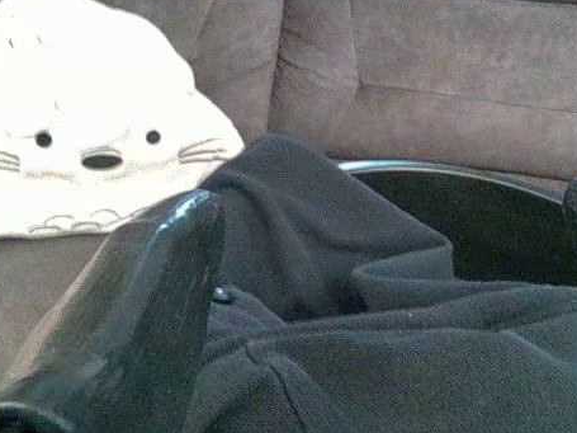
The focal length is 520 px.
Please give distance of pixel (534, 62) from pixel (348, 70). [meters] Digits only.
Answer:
0.328
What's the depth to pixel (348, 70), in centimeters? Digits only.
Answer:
89.6
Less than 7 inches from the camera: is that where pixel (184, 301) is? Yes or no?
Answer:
Yes
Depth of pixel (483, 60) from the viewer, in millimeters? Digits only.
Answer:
880
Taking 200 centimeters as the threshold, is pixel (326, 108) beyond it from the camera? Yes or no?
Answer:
No
